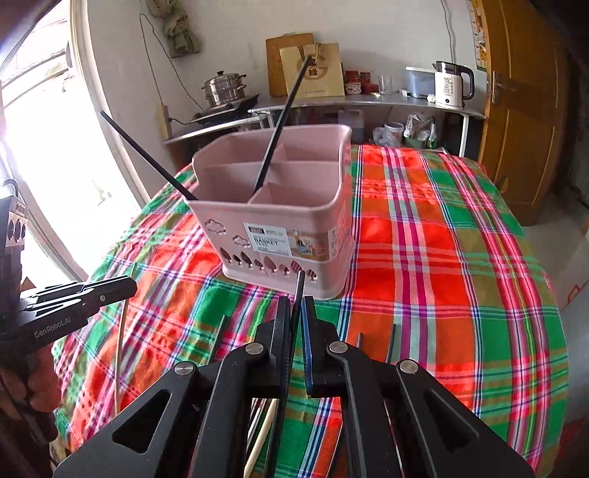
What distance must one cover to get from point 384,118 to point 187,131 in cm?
124.9

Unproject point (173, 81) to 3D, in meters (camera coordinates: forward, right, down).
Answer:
(1.069, -0.810, -1.125)

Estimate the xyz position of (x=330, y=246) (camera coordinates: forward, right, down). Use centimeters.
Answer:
(17.5, 3.0, -0.1)

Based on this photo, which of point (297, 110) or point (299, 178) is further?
point (297, 110)

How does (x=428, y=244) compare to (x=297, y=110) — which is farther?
(x=297, y=110)

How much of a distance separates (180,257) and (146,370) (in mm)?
167

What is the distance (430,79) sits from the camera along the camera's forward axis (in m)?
0.780

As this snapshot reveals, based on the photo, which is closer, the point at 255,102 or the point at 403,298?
the point at 403,298

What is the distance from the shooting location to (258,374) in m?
0.067

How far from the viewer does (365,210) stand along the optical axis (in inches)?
11.94

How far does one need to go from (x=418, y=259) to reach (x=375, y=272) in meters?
0.056

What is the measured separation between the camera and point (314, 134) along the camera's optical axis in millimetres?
198

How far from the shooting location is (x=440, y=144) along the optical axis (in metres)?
1.104

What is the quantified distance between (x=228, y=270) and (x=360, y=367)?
0.219 metres

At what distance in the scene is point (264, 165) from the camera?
0.605ft

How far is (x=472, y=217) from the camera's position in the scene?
256mm

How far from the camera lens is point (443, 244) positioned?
235 mm
